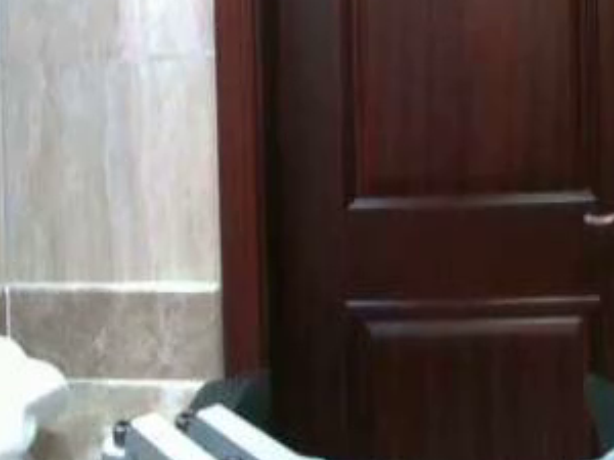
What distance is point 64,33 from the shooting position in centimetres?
118.4

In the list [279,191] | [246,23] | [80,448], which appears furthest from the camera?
[279,191]

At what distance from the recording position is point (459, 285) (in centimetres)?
115.3

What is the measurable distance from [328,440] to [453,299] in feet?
0.96

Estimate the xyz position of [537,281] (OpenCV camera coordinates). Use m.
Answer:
(0.401, 0.068, 1.126)

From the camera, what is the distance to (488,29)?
1.12m

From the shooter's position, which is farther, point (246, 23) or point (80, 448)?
point (246, 23)

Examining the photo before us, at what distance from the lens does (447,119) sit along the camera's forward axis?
1142 mm

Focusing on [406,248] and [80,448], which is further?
[406,248]

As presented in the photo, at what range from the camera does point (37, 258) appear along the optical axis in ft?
3.92

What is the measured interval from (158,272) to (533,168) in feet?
2.14

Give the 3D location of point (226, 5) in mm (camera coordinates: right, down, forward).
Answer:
(-130, -275, 1089)

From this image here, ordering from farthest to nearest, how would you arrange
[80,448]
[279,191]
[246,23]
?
[279,191] > [246,23] > [80,448]

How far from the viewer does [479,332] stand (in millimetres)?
1150

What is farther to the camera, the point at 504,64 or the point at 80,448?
the point at 504,64

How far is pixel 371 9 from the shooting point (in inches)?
45.51

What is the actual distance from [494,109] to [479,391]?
0.37 metres

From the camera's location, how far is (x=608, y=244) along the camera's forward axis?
1098 mm

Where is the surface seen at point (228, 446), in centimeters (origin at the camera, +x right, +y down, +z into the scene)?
(-1.7, 3.5, 15.1)

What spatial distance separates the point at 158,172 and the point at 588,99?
741 mm

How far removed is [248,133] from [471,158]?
0.38 meters

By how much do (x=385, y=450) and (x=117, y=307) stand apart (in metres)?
0.49

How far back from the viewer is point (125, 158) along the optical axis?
1165mm
